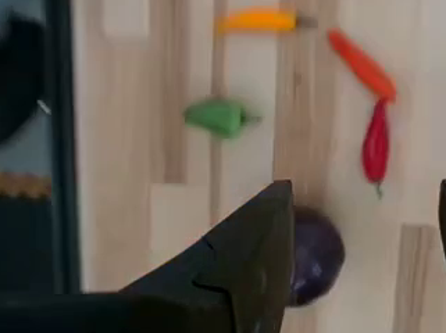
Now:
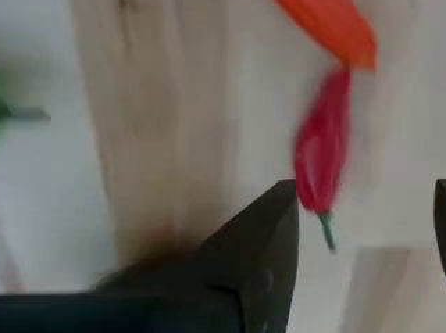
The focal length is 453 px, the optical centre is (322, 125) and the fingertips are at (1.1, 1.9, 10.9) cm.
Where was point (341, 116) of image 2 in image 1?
[383, 127]
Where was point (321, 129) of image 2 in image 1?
[373, 132]
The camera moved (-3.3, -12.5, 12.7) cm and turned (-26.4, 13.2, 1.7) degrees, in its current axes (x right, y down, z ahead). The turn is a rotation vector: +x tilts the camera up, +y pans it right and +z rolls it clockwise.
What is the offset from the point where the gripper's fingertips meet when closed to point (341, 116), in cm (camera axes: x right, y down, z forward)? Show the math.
In image 1: (383, 127)
Lens distortion: small
With the camera's turn undone = (383, 127) rotated by (26.4, -13.2, -1.7) degrees = (274, -98)
Shift in y = -98 - 116 = -214 px
Pixels from centre = -98 - 125 = -223 px
Depth = (focal length * move down - pixels from centre * move ahead) / shift = (453 * (-12.5) - (-223) * 12.7) / (-214) = (-5662.5 - (-2832.1)) / (-214) = -2830.4 / (-214) = 13.2 cm
Right of the camera = (x - centre x) * depth / focal length = (341 - 322) * 13.2 / 453 = 0.6 cm
Down from the camera = (y - centre y) * depth / focal length = (116 - 125) * 13.2 / 453 = -0.3 cm
Offset = (right, down, depth) - fingertips = (0.6, -0.3, 13.2) - (1.1, 1.9, 10.9) = (-0.5, -2.2, 2.3) cm
If I closed now, would that point be between the fingertips? no
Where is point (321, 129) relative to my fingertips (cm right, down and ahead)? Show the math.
In image 1: (373, 132)
Lens distortion: small
With the camera's turn undone = (373, 132) rotated by (26.4, -13.2, -1.7) degrees = (263, -92)
Shift in y = -92 - 129 = -221 px
Pixels from centre = -92 - 125 = -217 px
Depth = (focal length * move down - pixels from centre * move ahead) / shift = (453 * (-12.5) - (-217) * 12.7) / (-221) = (-5662.5 - (-2755.9)) / (-221) = -2906.6 / (-221) = 13.2 cm
Right of the camera = (x - centre x) * depth / focal length = (321 - 322) * 13.2 / 453 = 0.0 cm
Down from the camera = (y - centre y) * depth / focal length = (129 - 125) * 13.2 / 453 = 0.1 cm
Offset = (right, down, depth) - fingertips = (0.0, 0.1, 13.2) - (1.1, 1.9, 10.9) = (-1.1, -1.8, 2.3) cm
If I closed now, would that point be between the fingertips? no
